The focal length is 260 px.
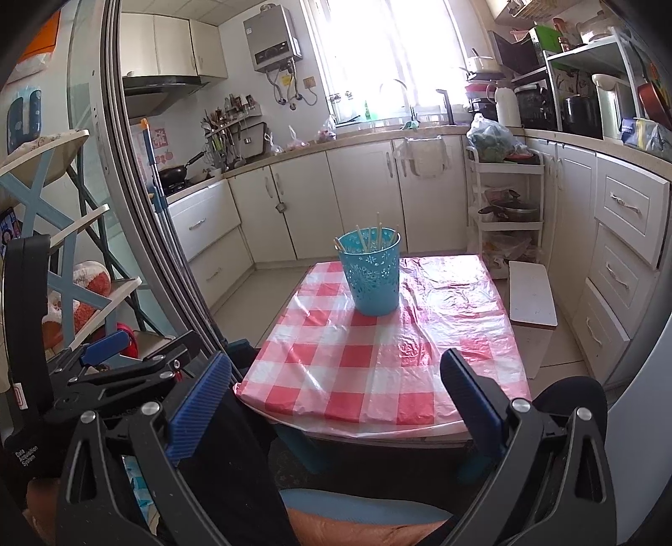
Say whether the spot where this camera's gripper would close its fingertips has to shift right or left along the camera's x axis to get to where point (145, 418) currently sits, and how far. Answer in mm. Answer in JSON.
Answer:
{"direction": "left", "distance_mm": 62}

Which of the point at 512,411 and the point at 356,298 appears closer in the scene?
the point at 512,411

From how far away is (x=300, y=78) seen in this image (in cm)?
149.2

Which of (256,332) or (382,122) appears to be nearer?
(256,332)

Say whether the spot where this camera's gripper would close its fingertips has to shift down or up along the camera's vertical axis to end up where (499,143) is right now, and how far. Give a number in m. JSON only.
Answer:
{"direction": "up", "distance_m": 0.624}

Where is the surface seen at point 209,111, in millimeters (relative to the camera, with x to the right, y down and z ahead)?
(-1116, -1496, 1699)

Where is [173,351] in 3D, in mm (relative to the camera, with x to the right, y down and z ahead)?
(-99, 43, 130)

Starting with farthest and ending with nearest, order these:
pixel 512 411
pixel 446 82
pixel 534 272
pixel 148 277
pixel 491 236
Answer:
pixel 446 82 → pixel 491 236 → pixel 534 272 → pixel 148 277 → pixel 512 411

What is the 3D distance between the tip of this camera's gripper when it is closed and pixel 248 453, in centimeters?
34.0

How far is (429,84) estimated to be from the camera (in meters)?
1.362

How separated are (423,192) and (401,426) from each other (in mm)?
1247

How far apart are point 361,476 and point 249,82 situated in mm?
2514

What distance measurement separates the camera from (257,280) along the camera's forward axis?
1776mm

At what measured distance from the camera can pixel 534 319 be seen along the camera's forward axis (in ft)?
1.951

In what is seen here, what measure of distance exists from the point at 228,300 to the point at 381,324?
137.7 centimetres

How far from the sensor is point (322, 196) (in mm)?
1459

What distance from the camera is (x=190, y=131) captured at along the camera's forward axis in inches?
67.76

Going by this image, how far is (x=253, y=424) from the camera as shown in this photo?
1.342ft

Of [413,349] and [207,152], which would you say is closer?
[413,349]

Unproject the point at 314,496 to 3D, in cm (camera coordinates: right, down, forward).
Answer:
(-3.3, 33.0, 29.3)

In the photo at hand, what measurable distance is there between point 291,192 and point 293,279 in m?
0.565

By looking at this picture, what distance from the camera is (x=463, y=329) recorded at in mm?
448

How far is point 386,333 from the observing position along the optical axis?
49.5cm

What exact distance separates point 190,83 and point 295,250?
1.461 meters

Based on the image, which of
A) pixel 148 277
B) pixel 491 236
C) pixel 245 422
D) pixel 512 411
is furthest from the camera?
pixel 491 236

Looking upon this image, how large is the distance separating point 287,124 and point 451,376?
2100mm

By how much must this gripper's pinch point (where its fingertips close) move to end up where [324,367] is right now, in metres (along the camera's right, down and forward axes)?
(-0.022, 0.120, 0.321)
